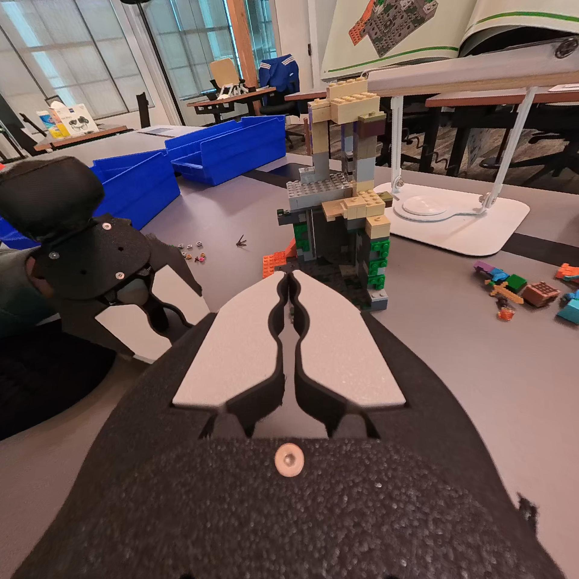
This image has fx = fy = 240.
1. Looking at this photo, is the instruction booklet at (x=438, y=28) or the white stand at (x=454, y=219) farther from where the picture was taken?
the white stand
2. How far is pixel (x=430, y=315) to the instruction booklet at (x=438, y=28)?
0.286 metres
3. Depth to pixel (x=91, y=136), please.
2.194 metres
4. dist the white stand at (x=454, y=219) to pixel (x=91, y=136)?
3.026 metres
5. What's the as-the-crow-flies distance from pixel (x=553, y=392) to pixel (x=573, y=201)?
0.330 metres
